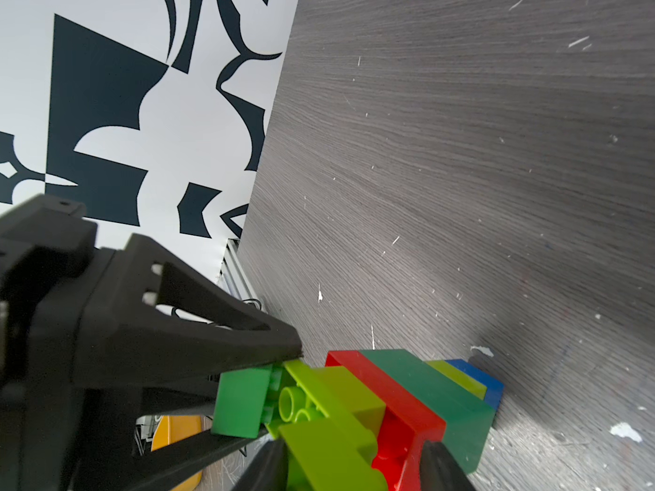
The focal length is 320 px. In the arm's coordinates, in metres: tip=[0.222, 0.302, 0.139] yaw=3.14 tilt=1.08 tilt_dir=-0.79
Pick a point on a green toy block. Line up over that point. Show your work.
Green toy block: at (466, 413)
Where the gripper would land: (362, 456)
Gap right in the picture ≈ -0.010 m (measured in the arm's xy plane; from this camera angle, the point appears right of the landing spot)
Gap up in the picture ≈ 0.004 m
Picture right, in the arm's axes = (cos(yaw), sin(yaw)) = (cos(3.14), sin(3.14)) = (-1.000, 0.002)
Picture up, in the arm's axes = (-sin(yaw), cos(yaw)) = (-0.002, -1.000)
Move = gap right * picture right + gap up * picture up = -0.010 * (-1.000, 0.002) + 0.004 * (-0.002, -1.000) = (0.010, -0.004) m
Goal = tip + move = (0.222, 0.302) + (0.010, -0.004) = (0.232, 0.298) m
Length of the move = sqrt(0.010^2 + (-0.004)^2) = 0.011 m
Lined up to begin with (within 0.02 m)? 0.011 < 0.02, so yes
